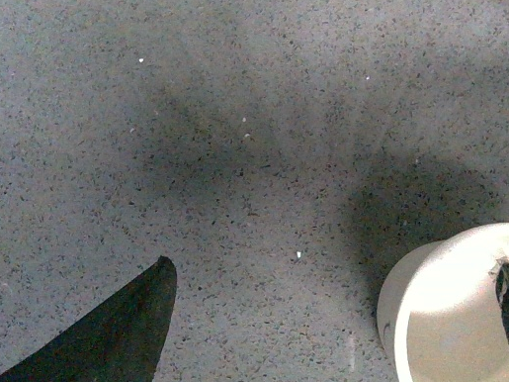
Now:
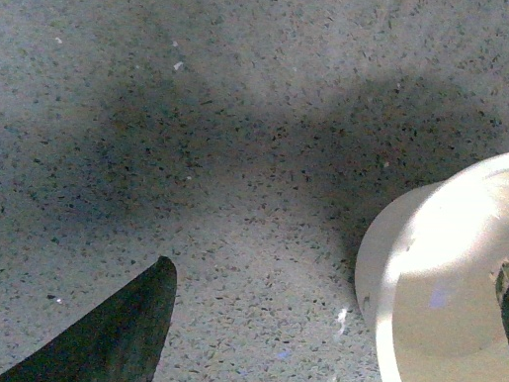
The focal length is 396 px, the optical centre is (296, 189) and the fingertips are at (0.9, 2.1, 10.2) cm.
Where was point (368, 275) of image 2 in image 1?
[389, 306]
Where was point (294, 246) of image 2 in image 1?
[328, 284]
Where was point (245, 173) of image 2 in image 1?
[293, 223]
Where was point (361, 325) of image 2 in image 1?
[380, 352]
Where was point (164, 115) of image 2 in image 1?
[232, 174]
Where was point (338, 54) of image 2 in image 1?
[370, 135]
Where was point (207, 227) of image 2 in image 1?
[260, 264]
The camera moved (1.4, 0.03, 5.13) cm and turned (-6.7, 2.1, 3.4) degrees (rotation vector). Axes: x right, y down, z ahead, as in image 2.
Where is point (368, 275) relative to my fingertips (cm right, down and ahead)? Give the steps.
Same point in image 1: (389, 306)
Lens distortion: small
Corrected for the turn = (389, 306) rotated by (6.7, -2.1, -3.4) degrees = (377, 251)
Parallax in y = 251 - 275 = -24 px
Pixels from centre = 251 - 189 = 62 px
Depth = (focal length · move down - pixels from centre · move ahead) / parallax = (396 · 0.03 - 62 · 5.13) / (-24) = (11.88 - 318.06) / (-24) = -306.18 / (-24) = 12.8 cm
Right of the camera = (x - centre x) · depth / focal length = (368 - 296) · 12.8 / 396 = 2.3 cm
Down from the camera = (y - centre y) · depth / focal length = (275 - 189) · 12.8 / 396 = 2.8 cm
From the fingertips = (right, down, depth) - fingertips = (2.3, 2.8, 12.8) - (0.9, 2.1, 10.2) = (1.4, 0.7, 2.6) cm
Is that point where the fingertips would close? no
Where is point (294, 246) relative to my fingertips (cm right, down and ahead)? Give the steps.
Same point in image 1: (328, 284)
Lens distortion: small
Corrected for the turn = (328, 284) rotated by (6.7, -2.1, -3.4) degrees = (317, 234)
Parallax in x = 317 - 294 = 23 px
Pixels from centre = 317 - 296 = 21 px
Depth = (focal length · move right - pixels from centre · move ahead) / parallax = (396 · 1.4 - 21 · 5.13) / 23 = (554.4 - 107.73) / 23 = 446.67 / 23 = 19.4 cm
Right of the camera = (x - centre x) · depth / focal length = (294 - 296) · 19.4 / 396 = -0.1 cm
Down from the camera = (y - centre y) · depth / focal length = (246 - 189) · 19.4 / 396 = 2.8 cm
From the fingertips = (right, down, depth) - fingertips = (-0.1, 2.8, 19.4) - (0.9, 2.1, 10.2) = (-1.0, 0.7, 9.2) cm
Is that point where the fingertips would close? no
